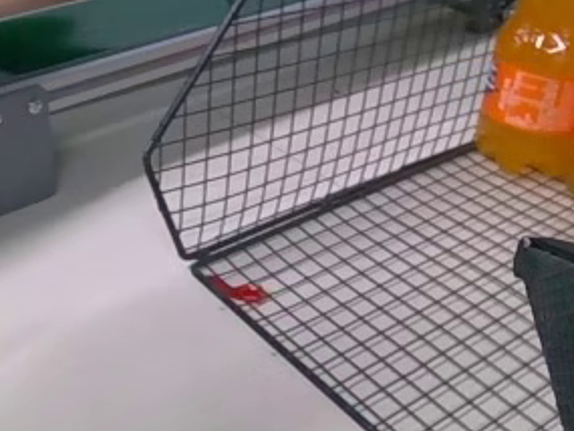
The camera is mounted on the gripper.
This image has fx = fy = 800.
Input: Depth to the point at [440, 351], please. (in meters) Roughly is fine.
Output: ~0.36m
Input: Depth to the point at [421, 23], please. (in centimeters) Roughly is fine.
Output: ~66cm
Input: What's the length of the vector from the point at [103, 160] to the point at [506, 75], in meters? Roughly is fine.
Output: ~0.24m
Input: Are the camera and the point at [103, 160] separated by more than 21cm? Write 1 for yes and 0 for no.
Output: 1
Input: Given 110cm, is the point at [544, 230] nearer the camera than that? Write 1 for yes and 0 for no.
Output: 1
